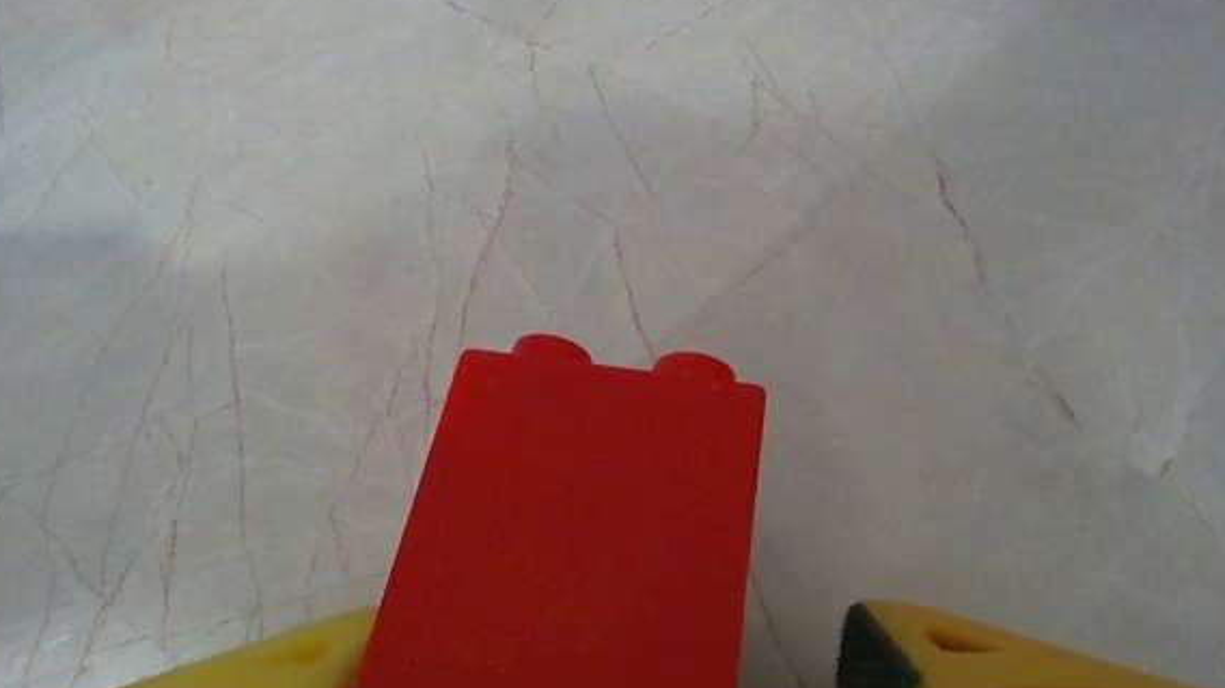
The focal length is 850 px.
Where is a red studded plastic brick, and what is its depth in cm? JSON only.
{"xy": [555, 643], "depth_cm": 7.2}
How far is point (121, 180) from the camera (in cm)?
15.0
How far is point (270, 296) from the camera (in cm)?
13.4
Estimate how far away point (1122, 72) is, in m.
0.15
